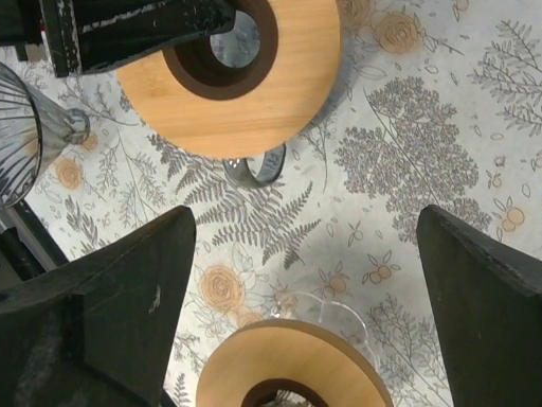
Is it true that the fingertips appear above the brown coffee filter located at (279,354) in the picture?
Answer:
yes
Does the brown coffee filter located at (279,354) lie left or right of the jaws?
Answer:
left
